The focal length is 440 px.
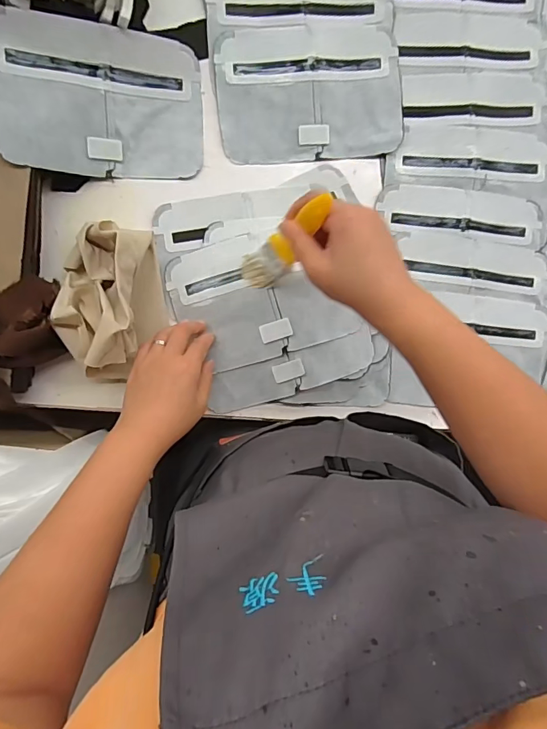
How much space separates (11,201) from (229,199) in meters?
0.206

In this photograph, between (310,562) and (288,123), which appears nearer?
(310,562)

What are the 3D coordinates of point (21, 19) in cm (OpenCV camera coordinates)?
(-21.9, -30.0, 38.6)

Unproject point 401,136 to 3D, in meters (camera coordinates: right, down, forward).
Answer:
(0.139, -0.247, 0.480)

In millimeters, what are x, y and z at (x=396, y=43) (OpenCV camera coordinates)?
(131, -341, 471)

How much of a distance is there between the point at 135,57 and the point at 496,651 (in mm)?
528

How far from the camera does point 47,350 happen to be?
45.2 centimetres

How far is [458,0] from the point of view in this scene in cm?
47.4

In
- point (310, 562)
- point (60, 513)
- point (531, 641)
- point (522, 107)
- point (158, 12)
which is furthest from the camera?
point (522, 107)

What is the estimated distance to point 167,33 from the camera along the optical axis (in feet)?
1.463

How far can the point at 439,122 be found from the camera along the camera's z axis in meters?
0.484

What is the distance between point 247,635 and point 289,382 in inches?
12.41

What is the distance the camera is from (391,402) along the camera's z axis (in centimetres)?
50.2

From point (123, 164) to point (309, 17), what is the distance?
243 mm

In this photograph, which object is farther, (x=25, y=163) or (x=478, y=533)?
(x=25, y=163)

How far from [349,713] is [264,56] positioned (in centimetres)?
53.5

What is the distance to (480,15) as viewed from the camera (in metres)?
0.479

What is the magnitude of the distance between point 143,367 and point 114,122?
0.248 metres

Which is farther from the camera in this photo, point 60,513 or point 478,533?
point 60,513

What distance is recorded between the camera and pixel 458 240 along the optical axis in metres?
0.499

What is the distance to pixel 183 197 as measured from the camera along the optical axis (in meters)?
0.466

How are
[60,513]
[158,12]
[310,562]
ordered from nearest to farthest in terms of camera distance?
[310,562], [60,513], [158,12]

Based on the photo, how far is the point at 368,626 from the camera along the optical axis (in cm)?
17.2
